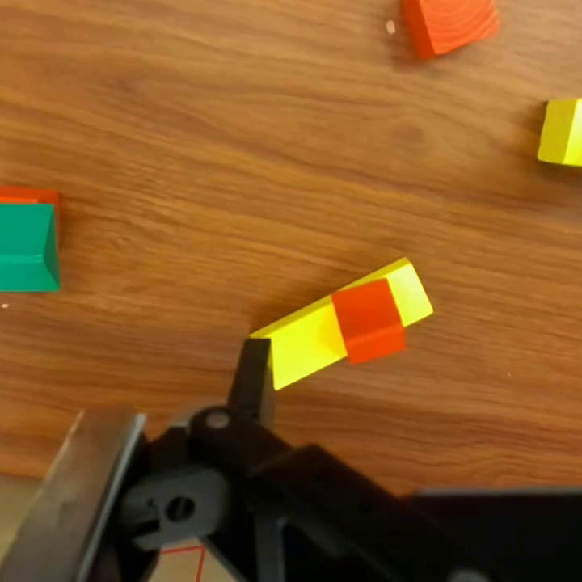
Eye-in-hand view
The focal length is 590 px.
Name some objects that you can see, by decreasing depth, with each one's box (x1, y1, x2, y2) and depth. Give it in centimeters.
1. yellow block: [250, 258, 433, 390]; 30.2 cm
2. red cube: [331, 278, 406, 364]; 27.5 cm

